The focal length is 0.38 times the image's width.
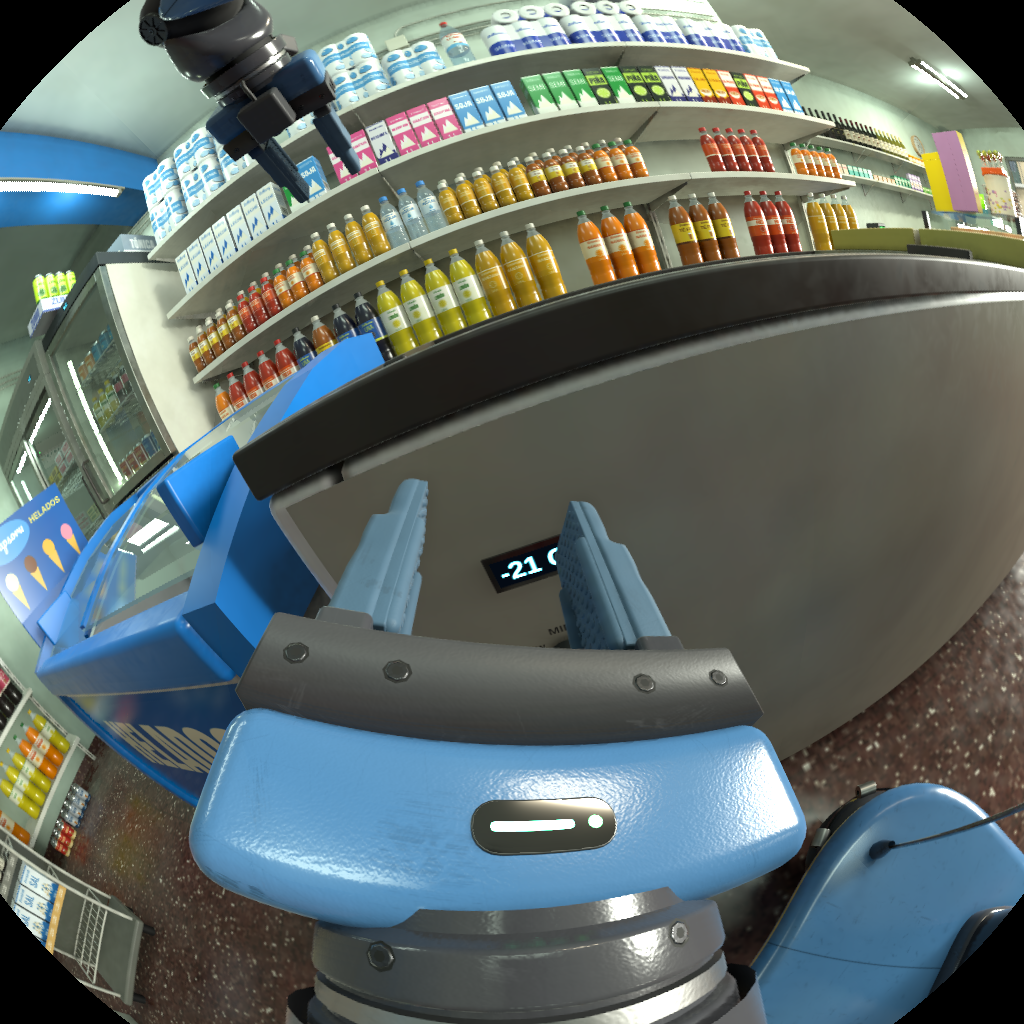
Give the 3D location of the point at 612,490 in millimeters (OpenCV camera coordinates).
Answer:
(56, -12, 210)

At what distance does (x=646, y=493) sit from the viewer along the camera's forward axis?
212 millimetres

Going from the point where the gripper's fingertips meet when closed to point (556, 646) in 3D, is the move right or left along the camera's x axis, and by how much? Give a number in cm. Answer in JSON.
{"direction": "right", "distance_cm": 3.9}

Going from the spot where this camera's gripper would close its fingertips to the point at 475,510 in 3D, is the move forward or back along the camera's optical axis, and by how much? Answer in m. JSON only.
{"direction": "forward", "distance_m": 0.057}

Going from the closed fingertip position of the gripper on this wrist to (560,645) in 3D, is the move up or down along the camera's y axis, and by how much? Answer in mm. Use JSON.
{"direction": "down", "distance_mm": 91}

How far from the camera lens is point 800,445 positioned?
202 mm

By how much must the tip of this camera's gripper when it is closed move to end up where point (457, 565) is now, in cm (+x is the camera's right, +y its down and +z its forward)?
(-2.6, 2.8, 7.5)

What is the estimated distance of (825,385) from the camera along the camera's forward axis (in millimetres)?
181

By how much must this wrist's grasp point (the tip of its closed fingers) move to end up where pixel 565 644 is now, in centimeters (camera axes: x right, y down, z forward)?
(4.5, 9.0, 10.7)

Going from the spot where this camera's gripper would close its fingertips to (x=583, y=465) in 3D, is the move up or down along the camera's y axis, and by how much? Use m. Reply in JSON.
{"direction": "up", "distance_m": 0.028}

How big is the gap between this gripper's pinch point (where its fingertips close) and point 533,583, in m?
0.10

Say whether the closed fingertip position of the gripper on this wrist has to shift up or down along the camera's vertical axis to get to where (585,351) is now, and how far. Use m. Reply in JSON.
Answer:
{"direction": "up", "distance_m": 0.081}

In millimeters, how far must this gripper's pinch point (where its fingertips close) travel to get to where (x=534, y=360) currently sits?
81

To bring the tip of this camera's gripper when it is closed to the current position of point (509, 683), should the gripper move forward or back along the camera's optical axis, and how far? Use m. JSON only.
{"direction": "back", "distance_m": 0.094}

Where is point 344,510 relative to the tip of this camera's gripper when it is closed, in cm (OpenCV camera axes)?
(-8.9, -0.5, 5.2)

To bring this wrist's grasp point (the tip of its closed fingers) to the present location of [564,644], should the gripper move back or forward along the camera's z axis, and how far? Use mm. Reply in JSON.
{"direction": "forward", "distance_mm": 107}

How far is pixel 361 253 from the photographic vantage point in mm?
1052
